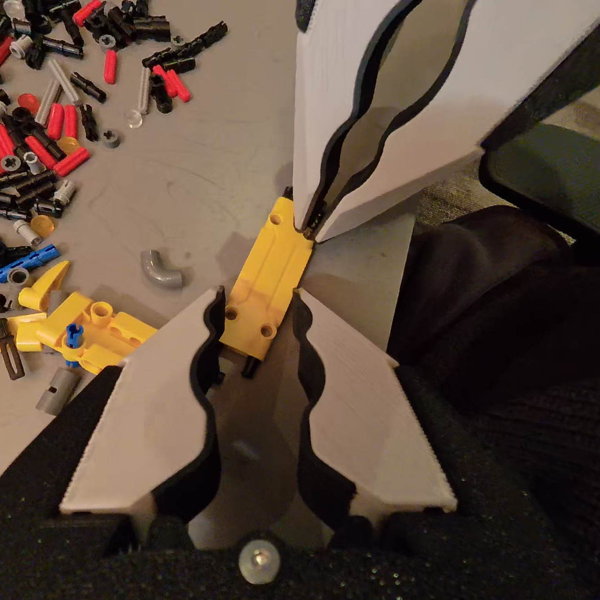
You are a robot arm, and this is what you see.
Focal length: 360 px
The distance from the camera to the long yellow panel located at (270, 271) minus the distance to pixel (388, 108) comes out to -5.5 centimetres.
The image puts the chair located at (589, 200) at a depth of 32.3 centimetres.
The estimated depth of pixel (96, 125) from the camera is 16.1 centimetres.
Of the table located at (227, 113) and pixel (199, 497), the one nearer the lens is pixel (199, 497).
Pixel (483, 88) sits 10.3 centimetres from the camera.
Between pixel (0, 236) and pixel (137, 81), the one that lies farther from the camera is pixel (137, 81).
